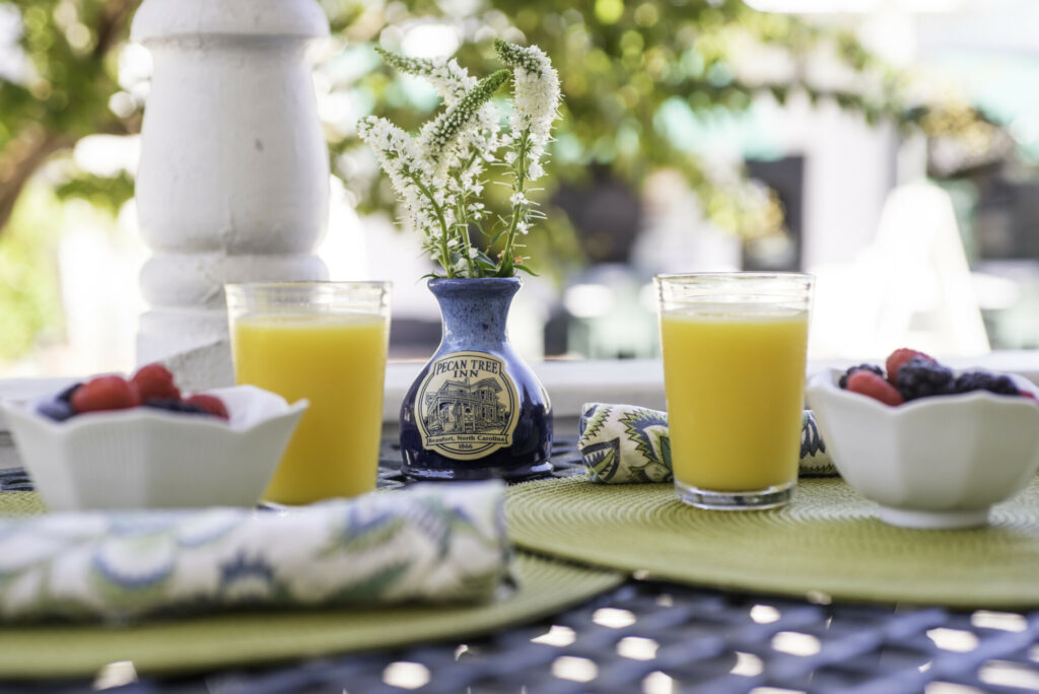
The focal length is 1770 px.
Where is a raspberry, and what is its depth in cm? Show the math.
Position in the image: (104, 395)
Opposite edges: (70, 399), (135, 392)
Size in pixels = sqrt((135 - 70)^2 + (399 - 392)^2) = 65 px
Actual size ≈ 2.9 cm
Distance from the camera = focal length * actual size / size in pixels = 1770 * 2.9 / 65 = 79.0 cm
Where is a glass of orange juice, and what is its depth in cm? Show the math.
Position in the image: (734, 385)
Opposite edges: (734, 272), (736, 509)
Size in pixels = sqrt((736 - 734)^2 + (509 - 272)^2) = 237 px
Actual size ≈ 12.0 cm
Distance from the camera = focal length * actual size / size in pixels = 1770 * 12.0 / 237 = 89.6 cm
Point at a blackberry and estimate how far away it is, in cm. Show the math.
Position in the image: (984, 384)
Opposite edges: (956, 380), (1016, 387)
Size in pixels = sqrt((1016 - 956)^2 + (387 - 380)^2) = 60 px
Actual size ≈ 2.8 cm
Distance from the camera = focal length * actual size / size in pixels = 1770 * 2.8 / 60 = 82.6 cm
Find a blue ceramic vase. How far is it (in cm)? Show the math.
Position in the image: (475, 394)
Opposite edges: (475, 279), (475, 479)
Size in pixels = 479 - 279 = 200 px
Actual size ≈ 11.1 cm
Distance from the camera = focal length * actual size / size in pixels = 1770 * 11.1 / 200 = 98.2 cm
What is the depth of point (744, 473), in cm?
88.8
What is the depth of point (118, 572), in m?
0.675
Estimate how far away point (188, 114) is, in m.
1.089
